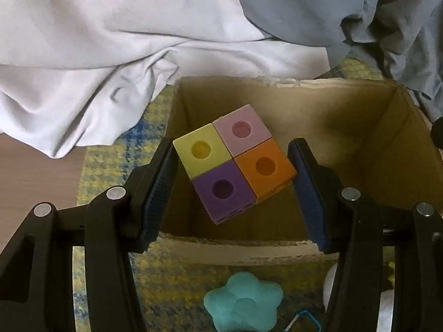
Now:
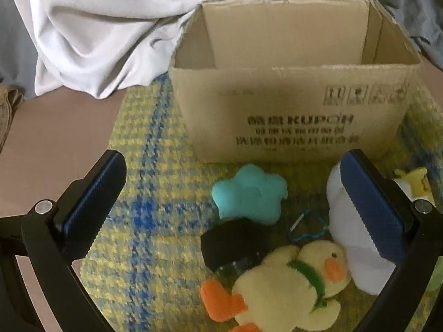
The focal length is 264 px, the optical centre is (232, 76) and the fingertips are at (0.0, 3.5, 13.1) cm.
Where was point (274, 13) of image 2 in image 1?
[279, 95]
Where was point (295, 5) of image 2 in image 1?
[307, 89]
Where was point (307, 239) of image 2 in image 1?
out of view
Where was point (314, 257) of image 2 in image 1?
out of view
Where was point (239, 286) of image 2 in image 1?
out of view
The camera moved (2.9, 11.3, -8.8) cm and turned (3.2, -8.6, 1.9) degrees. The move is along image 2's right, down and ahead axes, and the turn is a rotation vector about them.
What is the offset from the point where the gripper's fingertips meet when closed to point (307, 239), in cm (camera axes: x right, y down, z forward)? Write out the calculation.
Match in image 1: out of view, so can't triangulate
Estimated depth ≈ 22.5 cm
Right of the camera ≈ 7.7 cm
Down from the camera ≈ 16.7 cm
Offset = (right, down, depth) − fingertips = (7.7, 16.7, 22.5) − (0.0, 3.5, 13.1) = (7.7, 13.2, 9.4) cm
Between the fingers? no
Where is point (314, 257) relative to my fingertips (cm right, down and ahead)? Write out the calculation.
Match in image 1: out of view, so can't triangulate
Estimated depth ≈ 17.5 cm
Right of the camera ≈ 6.8 cm
Down from the camera ≈ 15.2 cm
Offset = (right, down, depth) − fingertips = (6.8, 15.2, 17.5) − (0.0, 3.5, 13.1) = (6.8, 11.7, 4.4) cm
Between the fingers? no
